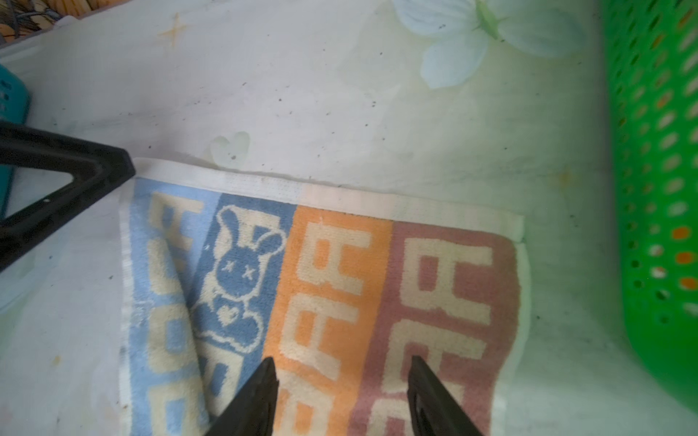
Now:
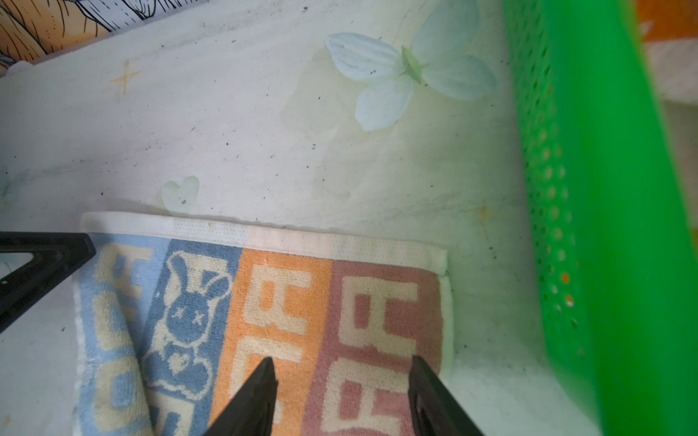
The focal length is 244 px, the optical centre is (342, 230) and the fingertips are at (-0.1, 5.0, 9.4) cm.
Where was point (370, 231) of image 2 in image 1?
[435, 194]
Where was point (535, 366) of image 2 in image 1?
[619, 343]
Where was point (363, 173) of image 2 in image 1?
[428, 133]
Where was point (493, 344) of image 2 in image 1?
[570, 317]
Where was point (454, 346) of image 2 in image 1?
[531, 314]
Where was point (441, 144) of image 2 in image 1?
[518, 104]
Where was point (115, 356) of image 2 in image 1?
[169, 301]
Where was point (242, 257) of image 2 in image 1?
[296, 213]
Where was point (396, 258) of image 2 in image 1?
[465, 222]
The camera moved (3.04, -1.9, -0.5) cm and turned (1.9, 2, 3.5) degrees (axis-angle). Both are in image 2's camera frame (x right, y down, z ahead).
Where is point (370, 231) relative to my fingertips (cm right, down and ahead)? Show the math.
Same point in image 1: (435, 194)
Lens distortion: small
Without the rotation = (435, 194) rotated by (-1.9, -2, -3.5) degrees = (423, 197)
Disparity in x = 423 − 370 = 53 px
Pixels from centre = 423 − 342 = 81 px
Depth = (focal length × move right − pixels from centre × move ahead) ÷ disparity = (244 × 3.04 − 81 × (-0.5)) ÷ 53 = (741.76 − (-40.5)) ÷ 53 = 782.26 ÷ 53 = 14.8 cm
Right of the camera = (x − centre x) × depth ÷ focal length = (370 − 342) × 14.8 ÷ 244 = 1.7 cm
Down from the camera = (y − centre y) × depth ÷ focal length = (231 − 230) × 14.8 ÷ 244 = 0.1 cm
Offset = (right, down, depth) − fingertips = (1.7, 0.1, 14.8) − (-0.1, 5.0, 9.4) = (1.8, -4.9, 5.4) cm
Is that point where the fingertips would close? no
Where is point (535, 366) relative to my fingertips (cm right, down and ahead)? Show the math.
Same point in image 1: (619, 343)
Lens distortion: small
Without the rotation = (619, 343) rotated by (-1.9, -2, -3.5) degrees = (610, 332)
Disparity in x = 610 − 535 = 75 px
Pixels from centre = 610 − 342 = 268 px
Depth = (focal length × move right − pixels from centre × move ahead) ÷ disparity = (244 × 3.04 − 268 × (-0.5)) ÷ 75 = (741.76 − (-134)) ÷ 75 = 875.76 ÷ 75 = 11.7 cm
Right of the camera ≈ 9.3 cm
Down from the camera ≈ 6.1 cm
Offset = (right, down, depth) − fingertips = (9.3, 6.1, 11.7) − (-0.1, 5.0, 9.4) = (9.4, 1.1, 2.3) cm
Is that point where the fingertips would close? no
